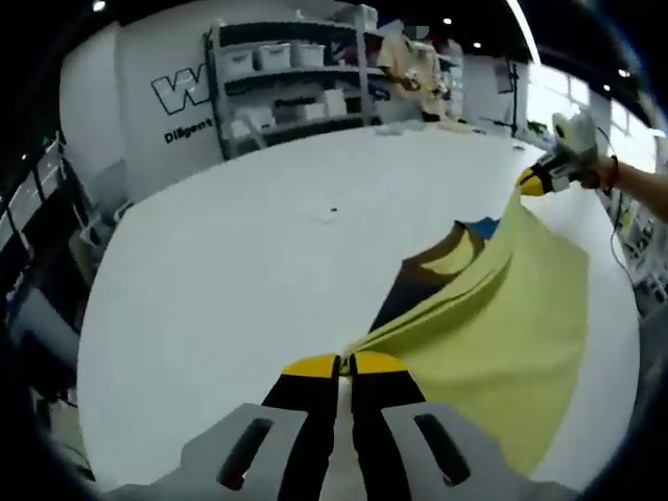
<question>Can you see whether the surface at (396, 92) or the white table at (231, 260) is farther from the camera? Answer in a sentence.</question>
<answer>Of the surface at (396, 92) and the white table at (231, 260), the more remote from the camera is the surface at (396, 92).</answer>
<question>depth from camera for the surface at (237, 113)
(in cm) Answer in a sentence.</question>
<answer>The range from the camera to the surface at (237, 113) is 160.7 cm.</answer>
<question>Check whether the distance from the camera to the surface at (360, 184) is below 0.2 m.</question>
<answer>no</answer>
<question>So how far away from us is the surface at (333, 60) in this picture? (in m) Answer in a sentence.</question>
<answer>The surface at (333, 60) is at a depth of 2.060 m.</answer>
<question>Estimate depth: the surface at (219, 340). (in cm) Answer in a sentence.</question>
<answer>From the viewpoint of this photo, the surface at (219, 340) is 16.9 cm away.</answer>
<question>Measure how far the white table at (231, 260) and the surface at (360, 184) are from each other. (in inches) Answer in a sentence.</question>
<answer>distance from the white table at (231, 260) to the surface at (360, 184) is roughly 10.6 in</answer>
